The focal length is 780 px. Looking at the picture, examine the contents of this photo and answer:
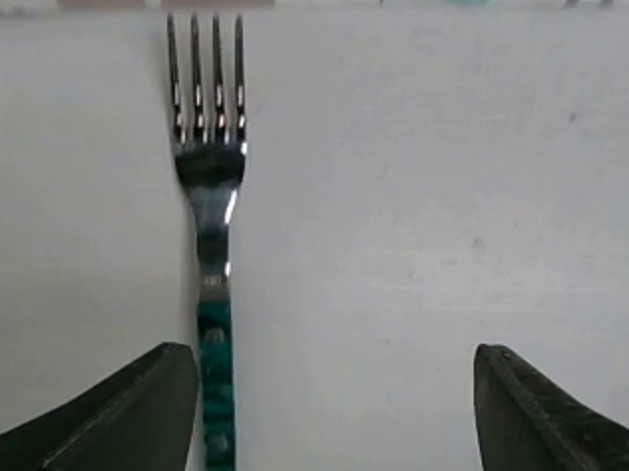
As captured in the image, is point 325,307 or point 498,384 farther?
point 325,307

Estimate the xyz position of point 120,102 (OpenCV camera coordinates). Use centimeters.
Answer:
(-6.1, -4.2, 25.4)

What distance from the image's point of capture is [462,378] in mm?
308

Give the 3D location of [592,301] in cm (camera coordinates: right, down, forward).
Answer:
(11.0, 2.6, 30.2)

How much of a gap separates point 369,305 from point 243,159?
7.2cm

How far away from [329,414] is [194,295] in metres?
0.074

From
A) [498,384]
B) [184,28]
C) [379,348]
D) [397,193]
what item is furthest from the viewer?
[379,348]

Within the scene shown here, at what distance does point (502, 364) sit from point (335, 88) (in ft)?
0.505

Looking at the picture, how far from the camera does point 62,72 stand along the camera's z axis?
0.249m

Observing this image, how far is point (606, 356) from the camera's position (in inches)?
12.29

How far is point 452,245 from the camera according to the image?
28.6 cm

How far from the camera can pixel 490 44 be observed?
261 mm

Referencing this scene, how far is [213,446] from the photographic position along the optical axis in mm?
297

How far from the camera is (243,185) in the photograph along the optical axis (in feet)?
0.881

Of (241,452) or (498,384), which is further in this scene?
(241,452)

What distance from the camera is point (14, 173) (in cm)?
25.8

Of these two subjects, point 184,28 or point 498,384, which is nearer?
point 498,384

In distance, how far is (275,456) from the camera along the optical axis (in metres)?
0.309

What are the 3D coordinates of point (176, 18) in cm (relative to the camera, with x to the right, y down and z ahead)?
(-4.2, -6.7, 24.7)

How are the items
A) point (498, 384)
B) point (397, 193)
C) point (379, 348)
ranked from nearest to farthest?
point (498, 384)
point (397, 193)
point (379, 348)

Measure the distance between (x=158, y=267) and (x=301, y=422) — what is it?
0.085 metres

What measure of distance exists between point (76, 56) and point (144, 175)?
0.139 feet

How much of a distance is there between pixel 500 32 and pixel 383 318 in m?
0.111
